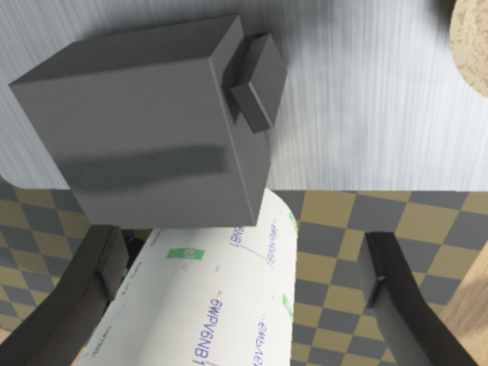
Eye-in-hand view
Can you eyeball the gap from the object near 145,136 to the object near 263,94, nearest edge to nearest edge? 0.004 m.
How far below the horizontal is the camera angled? 49 deg.
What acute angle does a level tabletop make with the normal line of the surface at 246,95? 89 deg.
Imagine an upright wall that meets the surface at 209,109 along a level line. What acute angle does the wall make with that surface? 90 deg.
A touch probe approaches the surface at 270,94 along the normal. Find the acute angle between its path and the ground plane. 0 deg.
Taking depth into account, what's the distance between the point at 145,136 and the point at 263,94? 0.056 m.
